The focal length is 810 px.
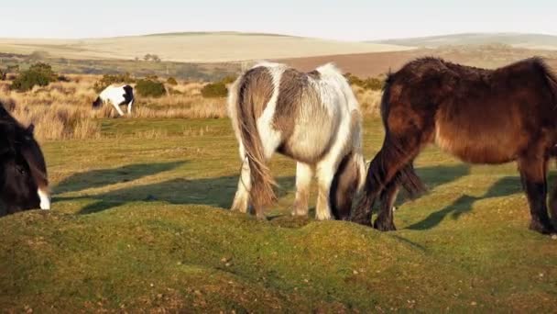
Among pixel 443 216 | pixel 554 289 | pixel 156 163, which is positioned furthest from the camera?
pixel 156 163

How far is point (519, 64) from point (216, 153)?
11.6 metres

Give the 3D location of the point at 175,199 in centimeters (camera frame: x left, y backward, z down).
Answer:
(173, -1358, 71)

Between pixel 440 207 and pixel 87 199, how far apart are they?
5.20 meters

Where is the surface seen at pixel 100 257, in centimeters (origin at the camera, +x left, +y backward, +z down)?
(144, -654, 81)

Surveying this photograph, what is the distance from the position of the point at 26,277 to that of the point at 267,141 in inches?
147

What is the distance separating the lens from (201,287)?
6.09 m

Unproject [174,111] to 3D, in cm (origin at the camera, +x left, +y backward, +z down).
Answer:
(421, -3281, -184)

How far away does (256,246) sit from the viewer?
7.34 metres

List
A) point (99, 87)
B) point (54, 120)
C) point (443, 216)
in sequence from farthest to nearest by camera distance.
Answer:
point (99, 87) > point (54, 120) > point (443, 216)

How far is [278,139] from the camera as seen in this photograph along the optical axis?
30.4 ft

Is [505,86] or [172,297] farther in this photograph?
[505,86]

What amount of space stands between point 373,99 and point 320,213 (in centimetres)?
2756

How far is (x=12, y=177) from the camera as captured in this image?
9258 millimetres

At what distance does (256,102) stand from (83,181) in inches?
308

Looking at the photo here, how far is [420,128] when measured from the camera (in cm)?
977

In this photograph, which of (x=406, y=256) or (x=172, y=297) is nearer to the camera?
(x=172, y=297)

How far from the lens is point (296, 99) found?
30.3 ft

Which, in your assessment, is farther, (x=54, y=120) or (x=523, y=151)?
(x=54, y=120)

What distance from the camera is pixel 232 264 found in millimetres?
6887

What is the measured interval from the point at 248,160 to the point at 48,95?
34.2 m

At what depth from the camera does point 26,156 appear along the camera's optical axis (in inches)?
368

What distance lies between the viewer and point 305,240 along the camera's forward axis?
745cm
